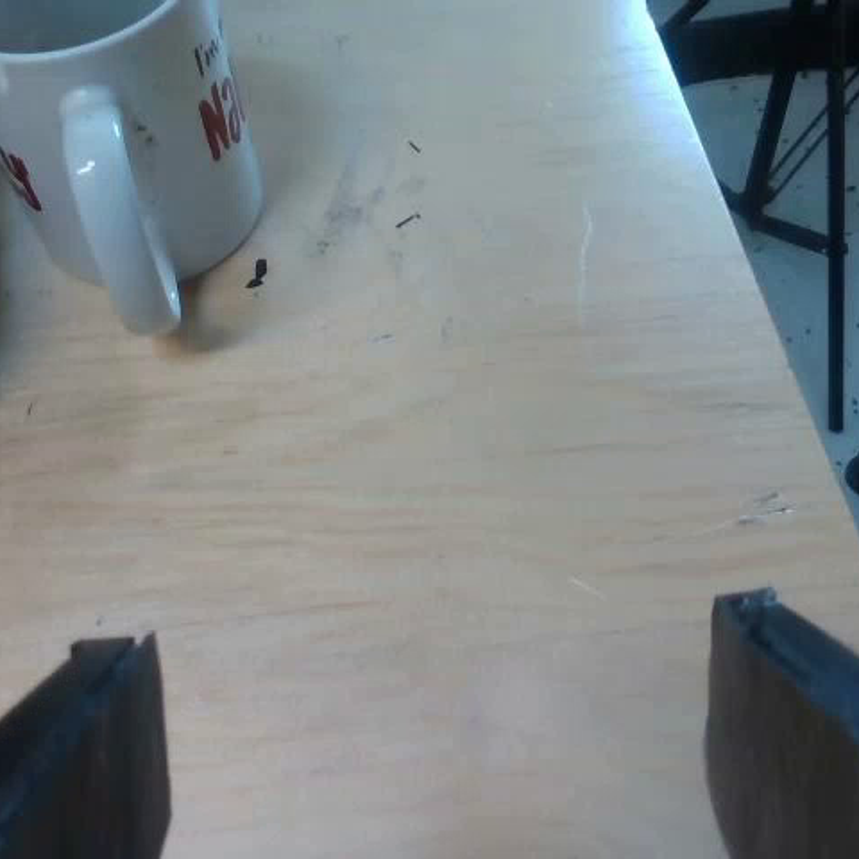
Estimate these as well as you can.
Tell me how wide the mug handle is. Report lengths in mm. Number only.
16
How far away does the mug handle sit from the point where this was shot (mm)? Number only.
306
If you stretched a string from the mug handle at pixel (131,255) straight to the white mug at pixel (106,106), how long would it be (mm)? Number only.
41
What depth does the camera see the white mug at (mm)? Number only.
302
